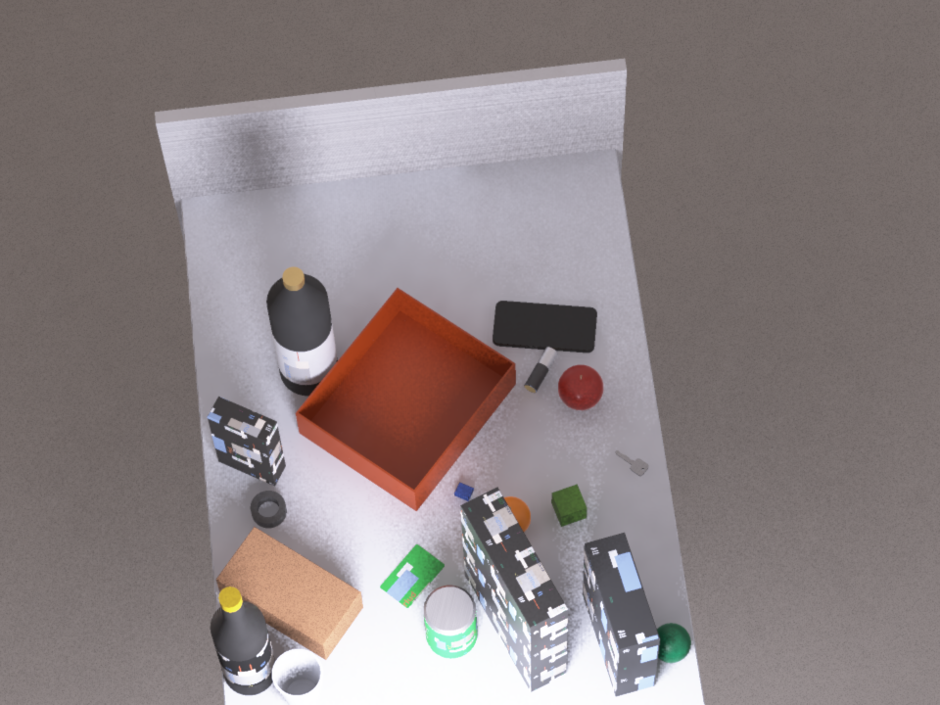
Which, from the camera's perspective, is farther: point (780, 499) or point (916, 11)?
point (916, 11)

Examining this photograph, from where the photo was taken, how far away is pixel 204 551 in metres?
5.027

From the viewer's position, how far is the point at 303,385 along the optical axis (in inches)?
169.44

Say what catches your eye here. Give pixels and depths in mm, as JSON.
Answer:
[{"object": "block", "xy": [569, 505], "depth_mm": 4212}, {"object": "phone", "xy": [544, 326], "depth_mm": 4369}]

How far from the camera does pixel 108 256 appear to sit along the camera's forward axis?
5273 mm

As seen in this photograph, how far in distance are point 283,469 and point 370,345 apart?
235 mm

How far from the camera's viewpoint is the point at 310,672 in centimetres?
412.0

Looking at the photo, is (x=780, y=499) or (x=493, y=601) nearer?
(x=493, y=601)

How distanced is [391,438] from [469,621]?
1.186 feet

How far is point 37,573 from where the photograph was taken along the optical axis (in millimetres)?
5017

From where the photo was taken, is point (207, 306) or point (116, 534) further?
point (116, 534)

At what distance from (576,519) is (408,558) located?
249 millimetres

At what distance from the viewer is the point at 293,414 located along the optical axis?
170.31 inches

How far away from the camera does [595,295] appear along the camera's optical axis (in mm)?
4398

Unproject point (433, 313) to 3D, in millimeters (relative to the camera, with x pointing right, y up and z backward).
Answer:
(-54, 57, -4314)

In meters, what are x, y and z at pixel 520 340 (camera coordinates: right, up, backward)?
(0.075, 0.018, -4.360)

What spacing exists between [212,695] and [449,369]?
0.890m

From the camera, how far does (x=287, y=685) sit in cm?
413.6
